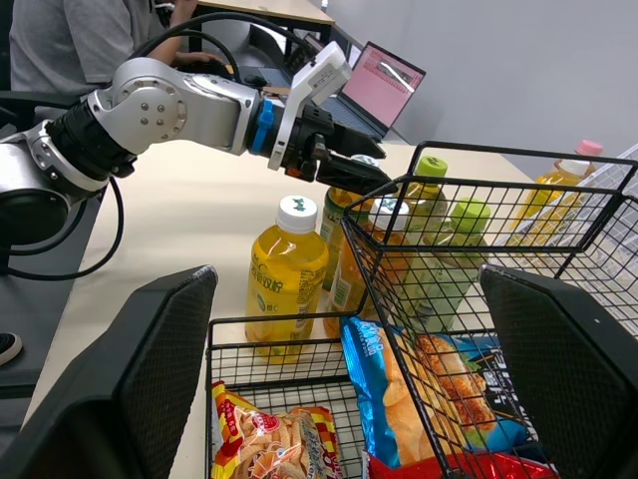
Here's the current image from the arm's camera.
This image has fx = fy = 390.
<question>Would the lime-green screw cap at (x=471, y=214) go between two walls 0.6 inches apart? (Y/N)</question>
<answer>N</answer>
